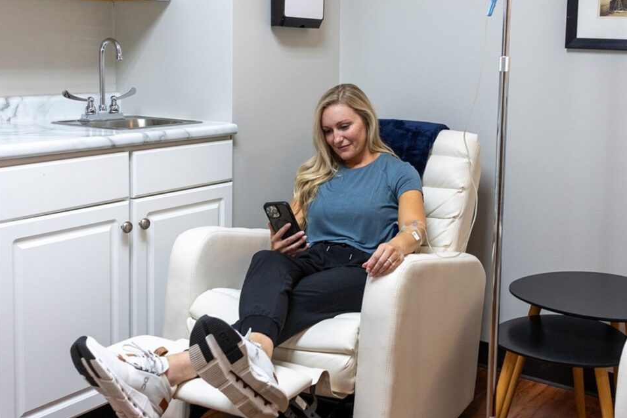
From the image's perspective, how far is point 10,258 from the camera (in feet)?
7.34

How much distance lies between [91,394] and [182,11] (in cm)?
133

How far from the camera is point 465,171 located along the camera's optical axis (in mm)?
2679

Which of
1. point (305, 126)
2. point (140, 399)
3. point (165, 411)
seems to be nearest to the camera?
point (140, 399)

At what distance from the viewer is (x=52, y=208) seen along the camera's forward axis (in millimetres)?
2322

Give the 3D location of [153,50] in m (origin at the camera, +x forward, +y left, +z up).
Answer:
(3.08, 0.58, 0.57)

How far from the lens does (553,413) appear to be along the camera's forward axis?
272 centimetres

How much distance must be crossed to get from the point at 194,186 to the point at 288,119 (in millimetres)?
533

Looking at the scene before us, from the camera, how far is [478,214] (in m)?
3.07

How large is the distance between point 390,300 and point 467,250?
1115 millimetres

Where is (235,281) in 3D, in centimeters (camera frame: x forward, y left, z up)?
(258, 24, -22)

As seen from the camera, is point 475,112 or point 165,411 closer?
point 165,411

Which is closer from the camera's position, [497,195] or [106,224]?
[497,195]

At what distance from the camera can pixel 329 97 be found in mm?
2663

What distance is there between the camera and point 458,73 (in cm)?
305

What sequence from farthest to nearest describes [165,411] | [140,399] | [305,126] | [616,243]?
[305,126] → [616,243] → [165,411] → [140,399]

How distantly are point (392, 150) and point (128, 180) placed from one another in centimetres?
85

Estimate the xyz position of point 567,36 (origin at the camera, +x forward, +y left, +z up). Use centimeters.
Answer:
(276, -83, 56)

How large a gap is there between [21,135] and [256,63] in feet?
2.86

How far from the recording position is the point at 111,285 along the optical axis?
2554mm

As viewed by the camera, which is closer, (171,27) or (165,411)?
(165,411)

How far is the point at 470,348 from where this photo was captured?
257 cm

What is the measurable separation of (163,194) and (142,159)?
16 cm
